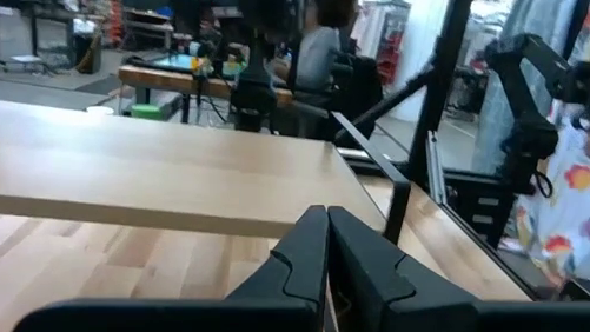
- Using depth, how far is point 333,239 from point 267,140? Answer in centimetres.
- 29.8 cm
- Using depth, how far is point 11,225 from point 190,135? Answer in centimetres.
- 23.5 cm
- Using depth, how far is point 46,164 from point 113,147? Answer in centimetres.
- 5.3 cm
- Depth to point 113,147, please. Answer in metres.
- 0.295 m
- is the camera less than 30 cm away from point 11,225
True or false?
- false
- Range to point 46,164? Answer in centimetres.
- 24.9 cm
